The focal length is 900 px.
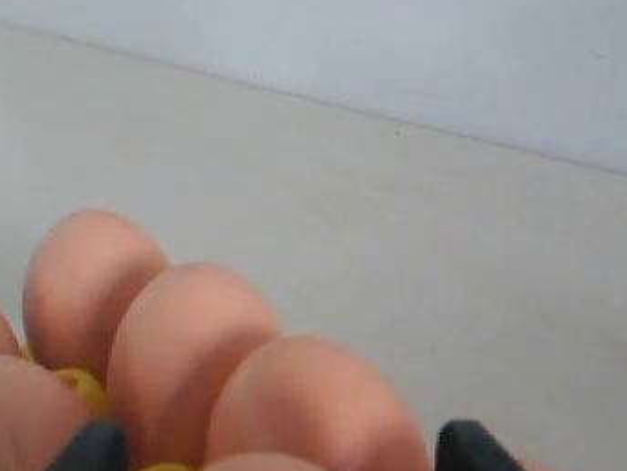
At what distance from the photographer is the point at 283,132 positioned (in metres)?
0.454

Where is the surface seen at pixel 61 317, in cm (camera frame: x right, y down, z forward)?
(-6.0, 2.0, 21.5)

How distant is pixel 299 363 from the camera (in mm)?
166

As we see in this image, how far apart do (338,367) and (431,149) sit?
10.25 inches

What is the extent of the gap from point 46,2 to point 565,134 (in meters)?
0.428

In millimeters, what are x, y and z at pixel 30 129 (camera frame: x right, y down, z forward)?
(-160, -60, 509)

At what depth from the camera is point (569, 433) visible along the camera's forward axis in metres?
0.240

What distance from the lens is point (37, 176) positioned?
17.56 inches

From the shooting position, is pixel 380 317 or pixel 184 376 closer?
pixel 184 376

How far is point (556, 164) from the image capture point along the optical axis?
38.3 centimetres

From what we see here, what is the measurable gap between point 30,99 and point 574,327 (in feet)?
1.283

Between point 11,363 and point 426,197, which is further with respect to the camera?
point 426,197

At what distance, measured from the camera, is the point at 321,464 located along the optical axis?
101 millimetres

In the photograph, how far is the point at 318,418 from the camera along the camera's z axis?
15.6 centimetres

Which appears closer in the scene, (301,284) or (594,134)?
(301,284)

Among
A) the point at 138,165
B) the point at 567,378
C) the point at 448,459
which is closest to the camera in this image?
the point at 448,459

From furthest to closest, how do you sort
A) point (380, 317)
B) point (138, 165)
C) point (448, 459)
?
1. point (138, 165)
2. point (380, 317)
3. point (448, 459)

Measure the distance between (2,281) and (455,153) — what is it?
7.90 inches

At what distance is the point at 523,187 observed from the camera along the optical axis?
1.204 feet

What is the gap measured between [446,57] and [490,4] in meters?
0.036

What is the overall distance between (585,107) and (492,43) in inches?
1.95

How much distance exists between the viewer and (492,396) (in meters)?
0.257

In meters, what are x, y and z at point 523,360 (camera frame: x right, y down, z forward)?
(0.062, 0.037, 0.269)
